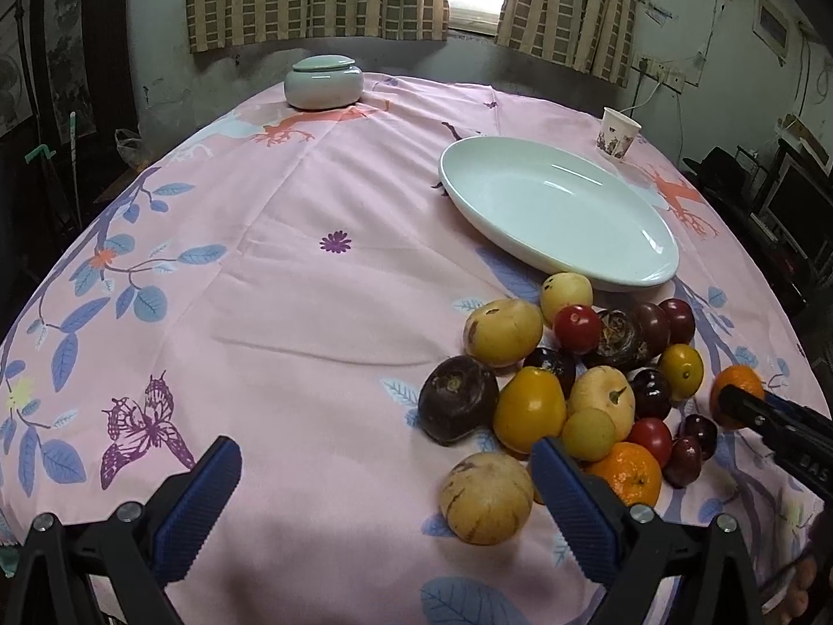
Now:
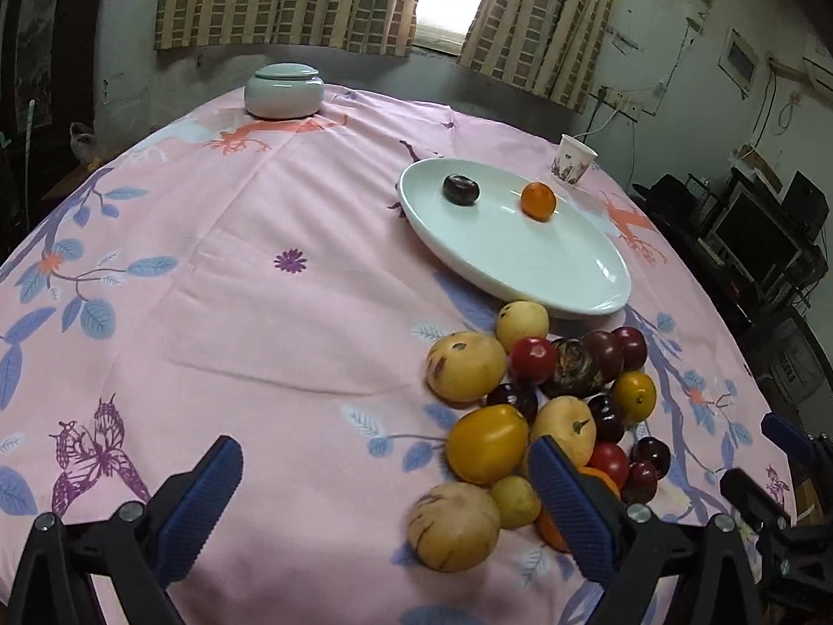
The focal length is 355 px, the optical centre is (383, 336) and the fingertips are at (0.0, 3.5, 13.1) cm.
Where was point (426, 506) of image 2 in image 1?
[457, 475]
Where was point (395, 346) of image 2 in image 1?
[437, 319]
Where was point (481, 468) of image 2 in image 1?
[519, 436]
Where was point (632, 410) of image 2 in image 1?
[678, 385]
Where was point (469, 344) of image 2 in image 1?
[501, 309]
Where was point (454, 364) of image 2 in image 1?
[486, 328]
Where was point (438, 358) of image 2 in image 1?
[471, 323]
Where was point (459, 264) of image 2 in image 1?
[502, 239]
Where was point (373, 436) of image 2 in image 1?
[411, 407]
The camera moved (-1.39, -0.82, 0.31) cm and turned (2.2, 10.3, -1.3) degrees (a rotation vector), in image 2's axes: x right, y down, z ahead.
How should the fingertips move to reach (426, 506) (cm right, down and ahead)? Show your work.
In image 1: (457, 475)
Lens distortion: small
Corrected for the turn = (457, 475) rotated by (-2.2, -10.3, 1.3) degrees = (389, 489)
Parallax in x = 389 - 426 = -37 px
Pixels from centre = 389 - 383 = 6 px
Depth = (focal length * move right - pixels from centre * move ahead) / parallax = (355 * (-1.39) - 6 * 0.31) / (-37) = (-493.45 - 1.86) / (-37) = -495.31 / (-37) = 13.4 cm
Right of the camera ~ 1.8 cm
Down from the camera ~ 7.0 cm
Offset = (right, down, depth) - fingertips = (1.8, 7.0, 13.4) - (0.0, 3.5, 13.1) = (1.8, 3.5, 0.3) cm
Between the fingers? no
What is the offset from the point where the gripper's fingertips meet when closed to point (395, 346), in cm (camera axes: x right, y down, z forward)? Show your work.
In image 1: (437, 319)
Lens distortion: small
Corrected for the turn = (437, 319) rotated by (-2.2, -10.3, 1.3) degrees = (373, 333)
Parallax in x = 373 - 395 = -22 px
Pixels from centre = 373 - 383 = -10 px
Depth = (focal length * move right - pixels from centre * move ahead) / parallax = (355 * (-1.39) - (-10) * 0.31) / (-22) = (-493.45 - (-3.1)) / (-22) = -490.35 / (-22) = 22.3 cm
Right of the camera = (x - centre x) * depth / focal length = (395 - 383) * 22.3 / 355 = 0.8 cm
Down from the camera = (y - centre y) * depth / focal length = (346 - 336) * 22.3 / 355 = 0.6 cm
Offset = (right, down, depth) - fingertips = (0.8, 0.6, 22.3) - (0.0, 3.5, 13.1) = (0.8, -2.9, 9.2) cm
Between the fingers? no
